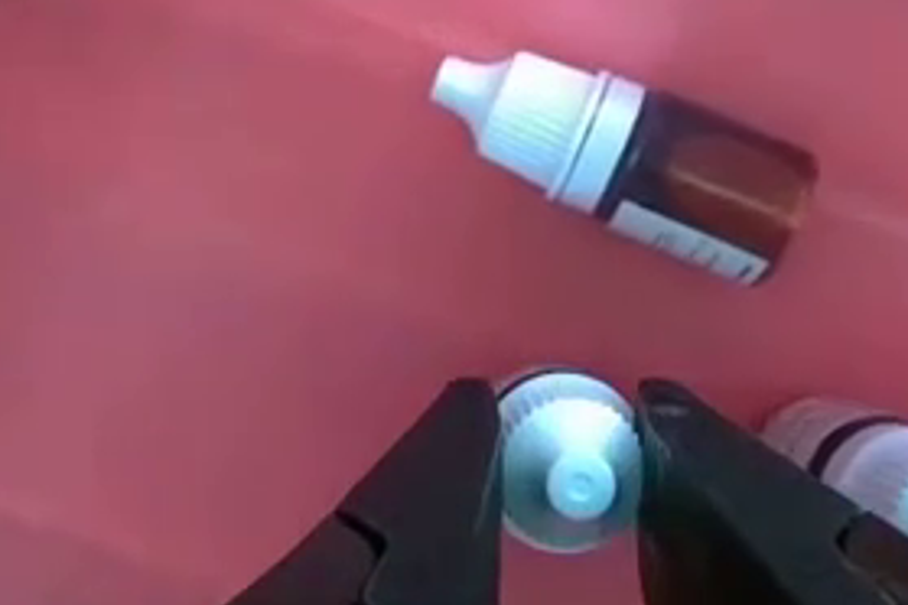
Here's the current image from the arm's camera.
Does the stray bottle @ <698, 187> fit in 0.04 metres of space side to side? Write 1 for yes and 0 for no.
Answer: 1
